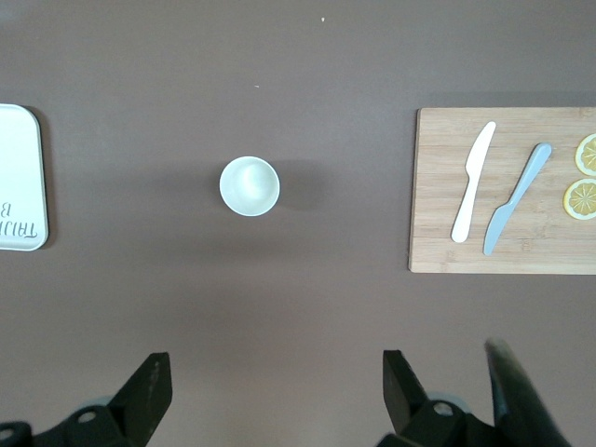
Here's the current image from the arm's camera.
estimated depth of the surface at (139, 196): 548 mm
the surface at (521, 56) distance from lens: 489 mm
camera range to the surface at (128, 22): 500 mm
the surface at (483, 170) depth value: 506 mm
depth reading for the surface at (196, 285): 571 mm
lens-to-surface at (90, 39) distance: 506 mm
